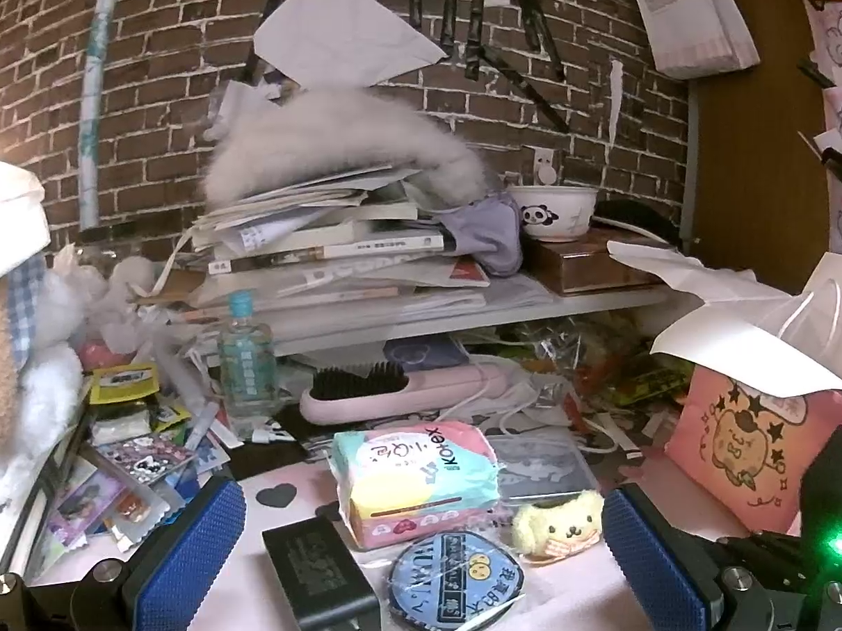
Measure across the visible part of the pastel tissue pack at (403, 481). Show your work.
True size ≈ 9.4 cm
Edges: (338, 496), (497, 461)
Size in the image = √((497 - 338)² + (496 - 461)²) = 163 px
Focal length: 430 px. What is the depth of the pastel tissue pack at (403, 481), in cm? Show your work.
Distance = focal length · true size / size in the image = 430 · 9.4 / 163 = 24.8 cm
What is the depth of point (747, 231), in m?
0.577
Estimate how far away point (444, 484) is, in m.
0.229
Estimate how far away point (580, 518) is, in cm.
23.4
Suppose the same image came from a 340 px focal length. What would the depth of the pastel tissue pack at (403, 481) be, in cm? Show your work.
Distance = focal length · true size / size in the image = 340 · 9.4 / 163 = 19.6 cm
